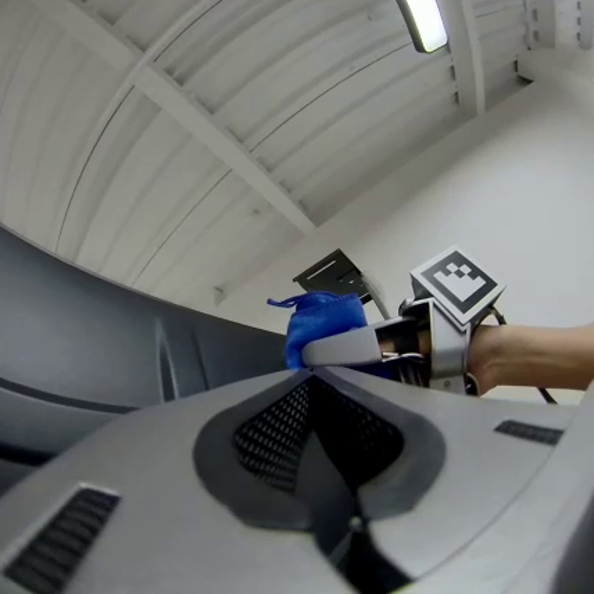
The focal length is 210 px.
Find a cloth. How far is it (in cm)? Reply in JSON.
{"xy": [326, 326], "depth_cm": 19.3}
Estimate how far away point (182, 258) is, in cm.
152.5
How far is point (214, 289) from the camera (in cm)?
186.6
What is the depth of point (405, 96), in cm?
105.0
